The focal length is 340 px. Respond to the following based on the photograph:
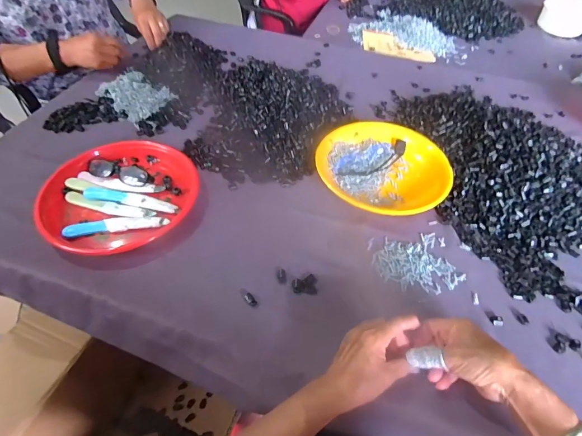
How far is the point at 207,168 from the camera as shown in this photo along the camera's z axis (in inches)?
25.95

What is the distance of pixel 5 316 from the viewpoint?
31.42 inches

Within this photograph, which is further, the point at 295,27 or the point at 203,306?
the point at 295,27

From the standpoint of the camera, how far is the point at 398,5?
4.211 ft

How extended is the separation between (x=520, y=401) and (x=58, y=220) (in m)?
0.685

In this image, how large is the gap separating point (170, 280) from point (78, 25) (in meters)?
0.840

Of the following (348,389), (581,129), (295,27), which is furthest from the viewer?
(295,27)

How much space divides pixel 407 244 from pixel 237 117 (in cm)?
42.8

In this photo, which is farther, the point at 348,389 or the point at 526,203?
the point at 526,203

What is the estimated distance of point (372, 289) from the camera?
0.509m

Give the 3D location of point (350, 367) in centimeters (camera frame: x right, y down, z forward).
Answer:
(6.7, 17.0, 38.7)

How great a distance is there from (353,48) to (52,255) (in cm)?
94.4

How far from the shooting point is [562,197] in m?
0.587

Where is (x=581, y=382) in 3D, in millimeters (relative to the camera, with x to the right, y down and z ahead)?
(368, 208, 433)

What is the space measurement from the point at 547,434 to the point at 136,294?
50.7 centimetres

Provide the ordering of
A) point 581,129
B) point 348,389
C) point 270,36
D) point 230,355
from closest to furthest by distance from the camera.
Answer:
point 348,389, point 230,355, point 581,129, point 270,36

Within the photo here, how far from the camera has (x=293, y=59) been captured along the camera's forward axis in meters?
0.976

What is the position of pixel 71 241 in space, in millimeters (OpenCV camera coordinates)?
(-349, 37, 543)

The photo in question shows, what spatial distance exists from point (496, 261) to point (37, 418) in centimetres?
81.7

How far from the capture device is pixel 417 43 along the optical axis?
107.4 cm

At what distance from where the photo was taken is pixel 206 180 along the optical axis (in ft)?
2.114

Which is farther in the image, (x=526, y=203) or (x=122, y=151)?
(x=122, y=151)

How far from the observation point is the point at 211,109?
0.798 metres
